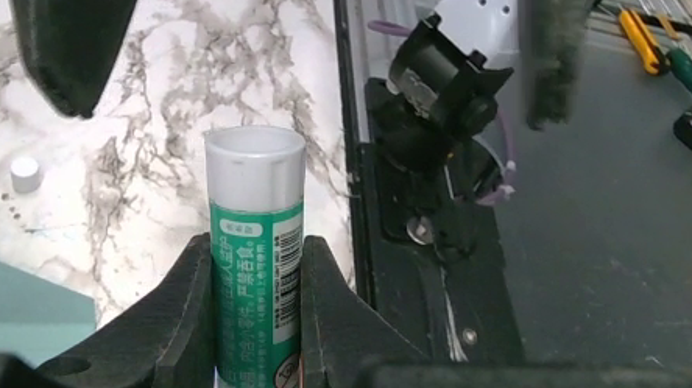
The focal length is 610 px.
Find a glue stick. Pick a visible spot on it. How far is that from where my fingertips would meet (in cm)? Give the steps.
Where the fingertips would meet: pixel (262, 251), depth ≈ 14.9 cm
Glue stick: pixel (256, 278), depth ≈ 11.7 cm
Forward = object depth - fingertip depth = 11.7 - 14.9 = -3.2 cm
Right of the fingertips ≈ 0.0 cm
Down from the fingertips ≈ 0.1 cm
Distance = √(forward² + right² + down²) = √((-3.2)² + 0.0² + 0.1²) = 3.2 cm
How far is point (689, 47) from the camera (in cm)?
87.8
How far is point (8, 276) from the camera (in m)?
0.389
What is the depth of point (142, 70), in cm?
57.4
